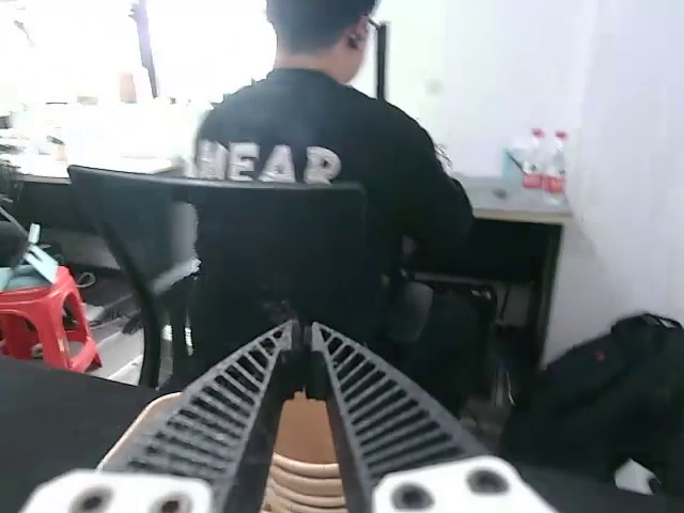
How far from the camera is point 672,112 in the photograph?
40.73 inches

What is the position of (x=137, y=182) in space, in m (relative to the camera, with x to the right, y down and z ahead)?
(-0.275, -0.094, 0.674)

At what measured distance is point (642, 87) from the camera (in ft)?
3.749

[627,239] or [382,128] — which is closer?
[382,128]

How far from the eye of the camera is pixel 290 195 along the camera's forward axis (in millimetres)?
630

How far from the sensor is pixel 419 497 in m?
0.077

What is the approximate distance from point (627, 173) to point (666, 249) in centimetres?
24.1

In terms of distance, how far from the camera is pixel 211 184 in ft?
2.092

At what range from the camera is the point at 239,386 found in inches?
4.10

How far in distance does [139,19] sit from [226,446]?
6.480 ft

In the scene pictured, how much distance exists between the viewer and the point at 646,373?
104.7 cm

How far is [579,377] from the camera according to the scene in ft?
3.759

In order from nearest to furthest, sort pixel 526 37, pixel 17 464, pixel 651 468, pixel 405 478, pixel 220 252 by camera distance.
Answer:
pixel 405 478 < pixel 17 464 < pixel 220 252 < pixel 651 468 < pixel 526 37

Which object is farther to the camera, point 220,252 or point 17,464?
point 220,252

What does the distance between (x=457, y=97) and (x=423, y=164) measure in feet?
3.222

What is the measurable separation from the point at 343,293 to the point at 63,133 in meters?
1.500

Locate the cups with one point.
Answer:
(307, 455)

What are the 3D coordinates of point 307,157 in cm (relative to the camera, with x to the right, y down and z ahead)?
(-4.1, -13.1, 68.9)
